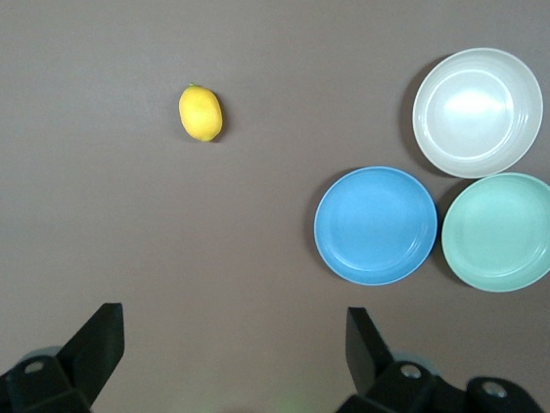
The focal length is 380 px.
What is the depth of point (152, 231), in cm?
65.6
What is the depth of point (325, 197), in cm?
61.3
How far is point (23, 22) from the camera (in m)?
0.61
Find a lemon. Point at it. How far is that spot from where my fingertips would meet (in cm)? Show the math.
Where the fingertips would meet: at (235, 325), depth ≈ 16.4 cm
Lemon: at (199, 105), depth ≈ 56.3 cm
Forward = object depth - fingertip depth = 56.3 - 16.4 = 39.9 cm
Right of the fingertips ≈ -7.9 cm
Down from the fingertips ≈ -17.7 cm
Straight-line distance = √(forward² + right² + down²) = √(39.9² + (-7.9)² + (-17.7)²) = 44.4 cm
